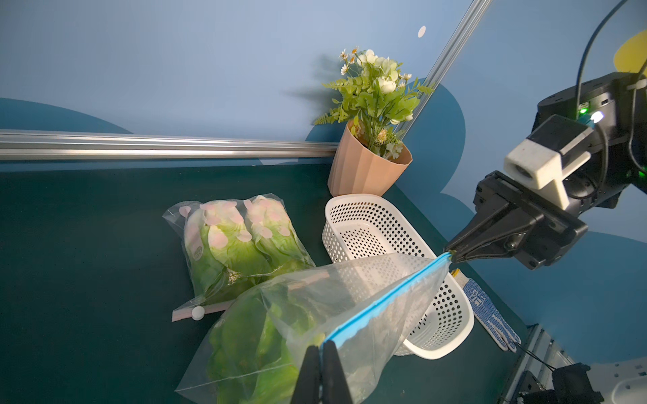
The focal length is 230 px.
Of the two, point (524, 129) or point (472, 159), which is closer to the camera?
point (524, 129)

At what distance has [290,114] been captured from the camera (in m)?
0.565

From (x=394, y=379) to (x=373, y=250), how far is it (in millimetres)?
258

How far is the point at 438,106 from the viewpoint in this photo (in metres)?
0.745

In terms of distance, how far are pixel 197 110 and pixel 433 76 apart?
69.6cm

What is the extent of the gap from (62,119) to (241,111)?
0.282 meters

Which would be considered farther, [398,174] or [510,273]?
[510,273]

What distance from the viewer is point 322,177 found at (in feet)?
2.282

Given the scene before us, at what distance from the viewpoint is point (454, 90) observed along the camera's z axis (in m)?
0.703

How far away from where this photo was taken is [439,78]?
0.718 m

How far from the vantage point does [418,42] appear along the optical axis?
61.2 cm

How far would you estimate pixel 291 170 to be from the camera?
65.7 centimetres

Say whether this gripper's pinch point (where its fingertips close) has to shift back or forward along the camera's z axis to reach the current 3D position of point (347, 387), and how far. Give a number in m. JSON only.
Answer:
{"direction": "back", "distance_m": 0.023}

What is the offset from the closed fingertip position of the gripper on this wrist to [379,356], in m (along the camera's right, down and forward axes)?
(0.034, 0.022, 0.033)

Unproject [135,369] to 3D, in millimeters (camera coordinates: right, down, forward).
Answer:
(-232, 177, 284)

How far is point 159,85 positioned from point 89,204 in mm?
226

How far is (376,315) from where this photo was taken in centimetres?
11.5

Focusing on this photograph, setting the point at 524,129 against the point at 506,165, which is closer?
the point at 506,165

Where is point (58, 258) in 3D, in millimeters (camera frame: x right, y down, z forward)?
(-376, 50, 325)

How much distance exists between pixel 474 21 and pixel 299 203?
2.212ft

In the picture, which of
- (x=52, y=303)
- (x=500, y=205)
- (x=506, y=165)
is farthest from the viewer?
(x=52, y=303)

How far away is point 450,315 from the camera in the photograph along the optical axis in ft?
1.611

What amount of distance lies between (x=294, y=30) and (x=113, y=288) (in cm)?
51.5

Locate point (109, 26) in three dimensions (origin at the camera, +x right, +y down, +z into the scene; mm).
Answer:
(-291, -254, 316)

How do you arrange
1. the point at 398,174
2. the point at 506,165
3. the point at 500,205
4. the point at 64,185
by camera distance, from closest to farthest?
the point at 506,165
the point at 500,205
the point at 64,185
the point at 398,174

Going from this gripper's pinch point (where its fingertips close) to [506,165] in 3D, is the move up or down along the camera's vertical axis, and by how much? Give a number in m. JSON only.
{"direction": "up", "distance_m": 0.098}

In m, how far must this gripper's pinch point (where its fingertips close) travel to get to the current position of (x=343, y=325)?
0.013
